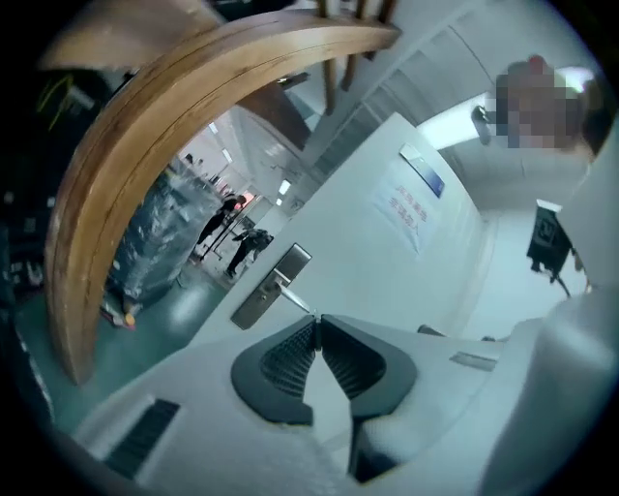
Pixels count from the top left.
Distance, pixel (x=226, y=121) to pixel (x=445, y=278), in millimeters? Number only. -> 3667
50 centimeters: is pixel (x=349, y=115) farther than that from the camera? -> yep
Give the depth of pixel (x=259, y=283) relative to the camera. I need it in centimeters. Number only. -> 42
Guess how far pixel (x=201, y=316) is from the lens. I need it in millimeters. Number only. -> 1338
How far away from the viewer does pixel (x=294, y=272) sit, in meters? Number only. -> 0.44
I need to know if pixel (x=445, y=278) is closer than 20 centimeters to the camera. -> nope
